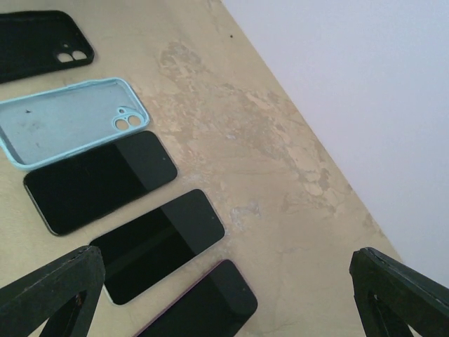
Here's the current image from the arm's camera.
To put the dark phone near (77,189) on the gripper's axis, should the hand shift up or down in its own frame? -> For pointing at the dark phone near (77,189), the required vertical shift in gripper coordinates is down.
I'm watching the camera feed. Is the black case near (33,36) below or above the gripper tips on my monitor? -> The black case near (33,36) appears above the gripper tips in the photo.
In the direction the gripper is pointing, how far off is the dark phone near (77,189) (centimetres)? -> Along where the gripper points, the separation between its tips and the dark phone near (77,189) is 16.3 cm.
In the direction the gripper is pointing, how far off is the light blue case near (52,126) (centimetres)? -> Along where the gripper points, the separation between its tips and the light blue case near (52,126) is 20.5 cm.
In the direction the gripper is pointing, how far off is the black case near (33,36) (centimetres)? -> Along where the gripper points, the separation between its tips and the black case near (33,36) is 27.5 cm.
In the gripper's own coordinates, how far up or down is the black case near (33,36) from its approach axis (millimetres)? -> For the arm to point straight at the black case near (33,36), its up/down shift in the end effector's frame is 69 mm up.
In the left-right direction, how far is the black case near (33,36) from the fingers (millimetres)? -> I need to move sideways to line up with the black case near (33,36), and the move is 226 mm left.
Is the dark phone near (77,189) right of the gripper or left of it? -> In the photo, the dark phone near (77,189) is found to the left of the gripper.
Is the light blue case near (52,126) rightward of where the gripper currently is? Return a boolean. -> false
